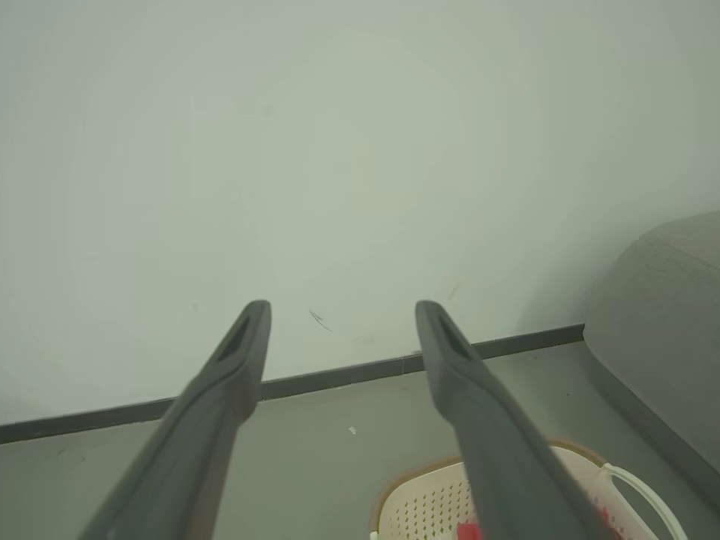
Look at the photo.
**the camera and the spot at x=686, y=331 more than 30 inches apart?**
No.

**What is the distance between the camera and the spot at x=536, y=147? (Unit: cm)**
~57.0 centimetres.

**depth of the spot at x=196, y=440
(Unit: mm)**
~63 millimetres.

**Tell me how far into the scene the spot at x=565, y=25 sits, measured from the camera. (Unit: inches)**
~19.1 inches.

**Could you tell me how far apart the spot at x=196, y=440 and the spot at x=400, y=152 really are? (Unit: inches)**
~20.5 inches.

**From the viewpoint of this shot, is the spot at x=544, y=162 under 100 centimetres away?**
Yes.

